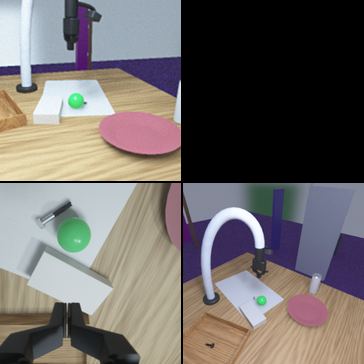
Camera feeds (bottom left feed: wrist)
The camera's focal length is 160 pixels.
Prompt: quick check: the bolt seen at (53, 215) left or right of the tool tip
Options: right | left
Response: left

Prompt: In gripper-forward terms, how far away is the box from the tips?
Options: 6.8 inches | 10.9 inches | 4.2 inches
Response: 6.8 inches

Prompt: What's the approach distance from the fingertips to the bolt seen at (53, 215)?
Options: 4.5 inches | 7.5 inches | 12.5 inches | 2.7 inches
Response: 7.5 inches

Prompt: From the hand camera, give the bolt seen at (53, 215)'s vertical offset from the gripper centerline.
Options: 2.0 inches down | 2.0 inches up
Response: 2.0 inches up

